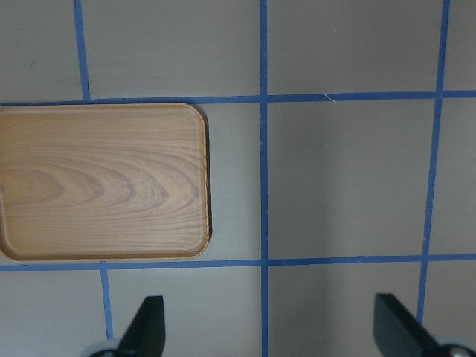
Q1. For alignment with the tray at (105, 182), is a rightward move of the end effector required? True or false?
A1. False

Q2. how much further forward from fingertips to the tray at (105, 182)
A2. 33.6 centimetres

